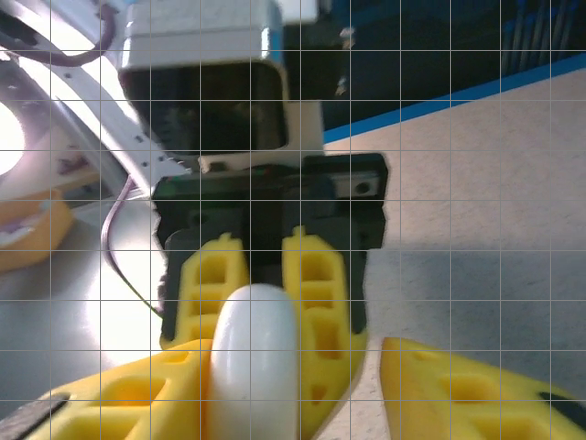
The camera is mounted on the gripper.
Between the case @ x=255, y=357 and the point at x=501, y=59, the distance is 80.7 cm.
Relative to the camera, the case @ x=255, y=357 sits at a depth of 7.7 cm.
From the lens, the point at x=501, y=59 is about 68.2 cm away.
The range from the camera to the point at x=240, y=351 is 7.8 cm.
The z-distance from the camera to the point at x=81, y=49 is 27.2 cm.
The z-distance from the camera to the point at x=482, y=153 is 54.5 cm.
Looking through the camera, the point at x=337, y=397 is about 9.7 cm away.
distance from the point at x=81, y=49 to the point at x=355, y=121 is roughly 55.7 cm
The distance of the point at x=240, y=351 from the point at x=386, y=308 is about 34.9 cm.
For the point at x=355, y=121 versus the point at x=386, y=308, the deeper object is the point at x=355, y=121.
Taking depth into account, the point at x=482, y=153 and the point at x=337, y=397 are 54.8 cm apart.
